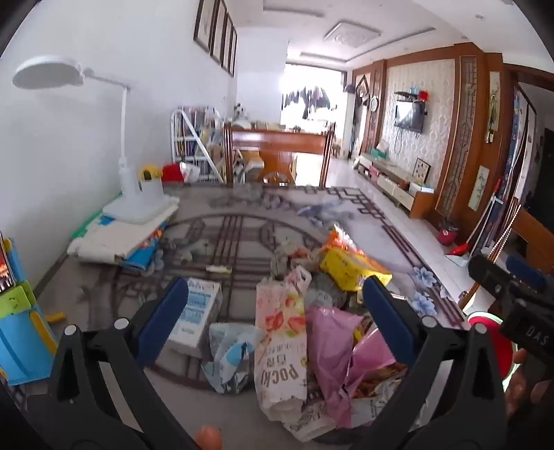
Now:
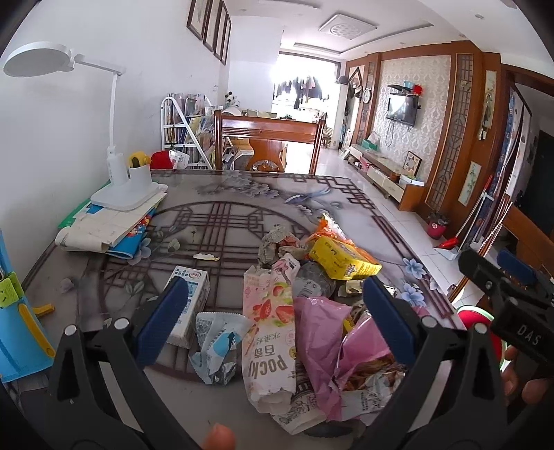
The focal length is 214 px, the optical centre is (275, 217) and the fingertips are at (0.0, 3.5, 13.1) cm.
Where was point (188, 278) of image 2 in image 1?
[201, 290]
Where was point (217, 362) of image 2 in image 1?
[230, 372]
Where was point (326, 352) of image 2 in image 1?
[337, 362]
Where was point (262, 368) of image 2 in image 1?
[274, 377]
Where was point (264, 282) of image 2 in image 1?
[276, 294]
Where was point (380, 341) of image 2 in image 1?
[385, 346]
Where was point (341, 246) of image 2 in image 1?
[352, 257]
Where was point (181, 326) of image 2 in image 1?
[194, 337]
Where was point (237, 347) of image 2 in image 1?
[250, 357]
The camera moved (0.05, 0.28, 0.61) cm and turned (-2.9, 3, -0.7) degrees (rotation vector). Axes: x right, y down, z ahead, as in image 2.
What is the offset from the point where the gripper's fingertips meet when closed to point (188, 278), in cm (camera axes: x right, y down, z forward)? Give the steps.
In image 1: (201, 290)
Lens distortion: small
With the camera's turn undone = (201, 290) rotated by (2.9, -3, 0.7) degrees = (189, 278)
Disparity in x = 189 − 188 = 1 px, too small to triangulate
Depth by eye ≈ 27.0 cm
Right of the camera ≈ -12.1 cm
Down from the camera ≈ 8.5 cm
Offset = (right, down, depth) − fingertips = (-12.1, 8.5, 27.0) − (0.0, 3.5, 13.1) = (-12.1, 5.0, 13.9) cm
Between the fingers? no
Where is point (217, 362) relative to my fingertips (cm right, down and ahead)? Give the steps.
In image 1: (230, 372)
Lens distortion: too large to triangulate
Depth by eye ≈ 17.0 cm
Right of the camera ≈ -5.7 cm
Down from the camera ≈ 14.5 cm
Offset = (right, down, depth) − fingertips = (-5.7, 14.5, 17.0) − (0.0, 3.5, 13.1) = (-5.7, 11.0, 3.9) cm
Between the fingers? no
